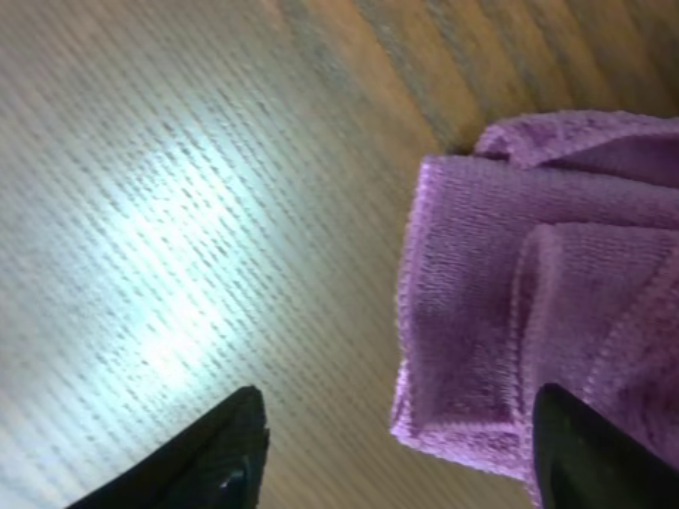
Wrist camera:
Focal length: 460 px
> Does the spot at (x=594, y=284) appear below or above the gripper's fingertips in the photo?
above
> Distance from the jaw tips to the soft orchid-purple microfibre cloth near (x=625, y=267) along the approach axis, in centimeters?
2.7 cm
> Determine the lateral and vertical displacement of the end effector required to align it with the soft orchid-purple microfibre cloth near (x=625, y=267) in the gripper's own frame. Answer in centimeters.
5.6 cm to the right, 2.2 cm up
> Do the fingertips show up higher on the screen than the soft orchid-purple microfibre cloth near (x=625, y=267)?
no
